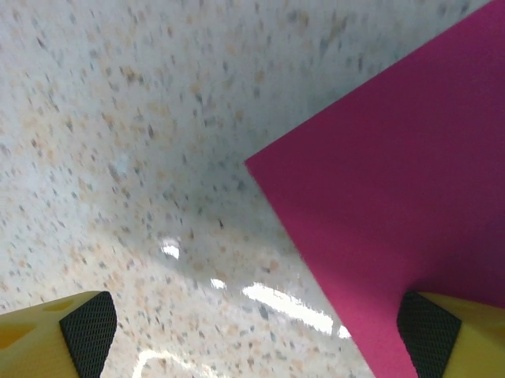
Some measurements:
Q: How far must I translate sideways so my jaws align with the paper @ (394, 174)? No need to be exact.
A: Best guess: 38 millimeters right.
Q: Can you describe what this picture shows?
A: A flat magenta item with a sharp corner lies on a pale speckled surface with bright reflections, while two yellow gripper fingers with dark textured pads show at the bottom edges.
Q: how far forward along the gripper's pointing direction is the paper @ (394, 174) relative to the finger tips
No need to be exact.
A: Roughly 11 millimeters.
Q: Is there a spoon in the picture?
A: No, there isn't.
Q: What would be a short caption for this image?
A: Magenta sheet on a speckled surface
